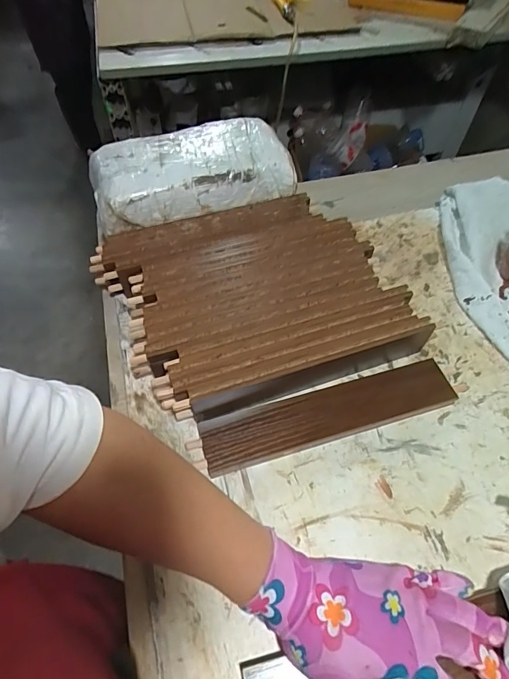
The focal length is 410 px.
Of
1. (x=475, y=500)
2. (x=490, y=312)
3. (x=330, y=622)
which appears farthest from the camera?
(x=490, y=312)

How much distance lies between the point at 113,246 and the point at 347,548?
1.297ft

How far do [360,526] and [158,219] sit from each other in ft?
1.298

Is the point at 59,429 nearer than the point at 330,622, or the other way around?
the point at 59,429

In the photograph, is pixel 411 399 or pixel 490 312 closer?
pixel 411 399

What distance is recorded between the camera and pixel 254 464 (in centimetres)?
37.7

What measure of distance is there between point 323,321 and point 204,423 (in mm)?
156

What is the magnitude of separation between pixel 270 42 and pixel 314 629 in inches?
46.20

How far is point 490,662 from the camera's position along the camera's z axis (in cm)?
27.3

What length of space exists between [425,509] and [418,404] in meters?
0.097

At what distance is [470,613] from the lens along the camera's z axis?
0.965 ft

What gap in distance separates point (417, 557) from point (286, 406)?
168 mm

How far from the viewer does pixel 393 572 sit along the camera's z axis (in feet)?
1.029

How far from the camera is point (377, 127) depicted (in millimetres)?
1450

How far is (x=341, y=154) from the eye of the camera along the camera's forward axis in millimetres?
1357

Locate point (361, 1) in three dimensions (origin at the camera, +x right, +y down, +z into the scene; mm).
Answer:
(293, -928, 1119)

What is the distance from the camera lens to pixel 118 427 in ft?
0.819

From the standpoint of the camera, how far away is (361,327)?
1.361 feet

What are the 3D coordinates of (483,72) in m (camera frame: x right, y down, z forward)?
(0.826, -0.964, 1.470)

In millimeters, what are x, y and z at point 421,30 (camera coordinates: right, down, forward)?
(435, -804, 1062)

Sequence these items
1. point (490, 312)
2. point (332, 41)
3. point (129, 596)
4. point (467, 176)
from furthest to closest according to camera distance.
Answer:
point (332, 41) → point (467, 176) → point (490, 312) → point (129, 596)

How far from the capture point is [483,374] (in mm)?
445

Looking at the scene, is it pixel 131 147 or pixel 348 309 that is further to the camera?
pixel 131 147
